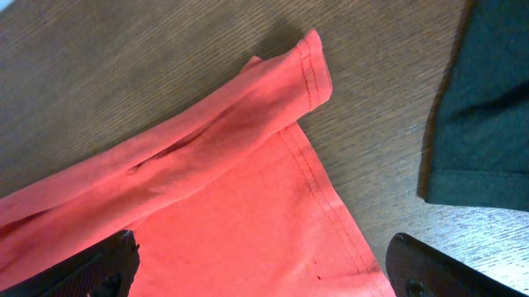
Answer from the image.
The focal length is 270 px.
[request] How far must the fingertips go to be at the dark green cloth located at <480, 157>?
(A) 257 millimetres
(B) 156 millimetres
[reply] B
